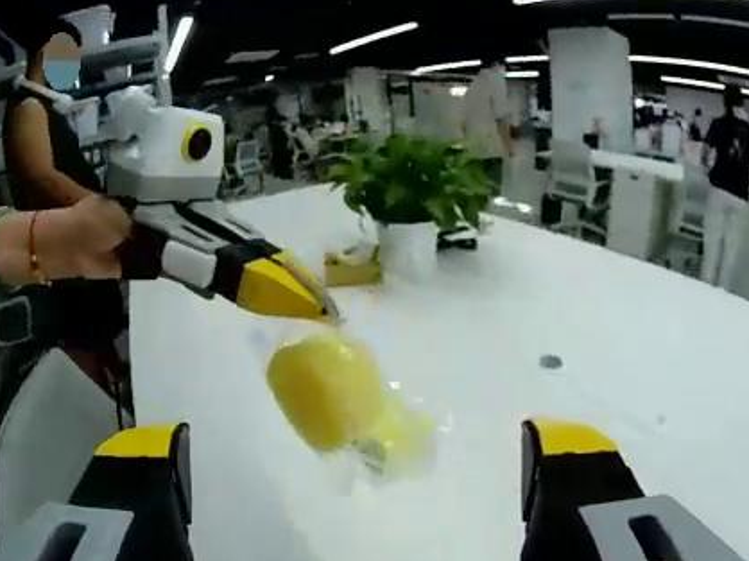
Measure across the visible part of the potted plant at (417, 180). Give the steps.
Real size ≈ 25.8 cm
Opposite edges: (375, 222), (454, 144)
Size in the image = √((454 − 375)² + (222 − 144)²) = 111 px
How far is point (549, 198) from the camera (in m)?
3.327
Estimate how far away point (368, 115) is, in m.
5.735
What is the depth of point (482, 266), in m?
0.917
